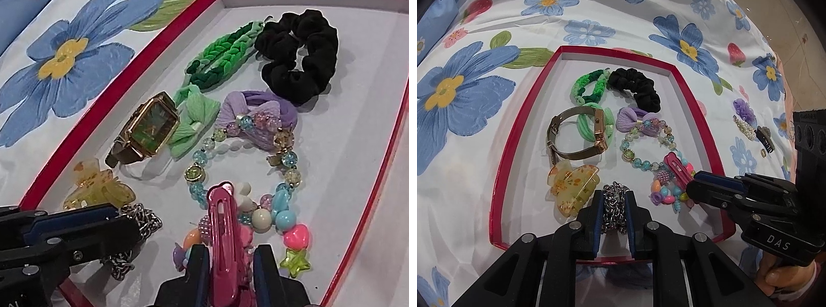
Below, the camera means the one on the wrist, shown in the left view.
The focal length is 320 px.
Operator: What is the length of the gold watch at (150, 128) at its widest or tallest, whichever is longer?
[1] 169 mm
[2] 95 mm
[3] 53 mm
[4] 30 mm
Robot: [3]
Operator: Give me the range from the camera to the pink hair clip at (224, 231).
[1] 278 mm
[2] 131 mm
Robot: [2]
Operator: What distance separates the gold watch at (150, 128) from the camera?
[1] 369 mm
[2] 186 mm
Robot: [2]
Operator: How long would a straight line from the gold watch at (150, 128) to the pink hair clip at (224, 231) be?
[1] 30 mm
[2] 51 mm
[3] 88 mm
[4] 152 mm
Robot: [3]
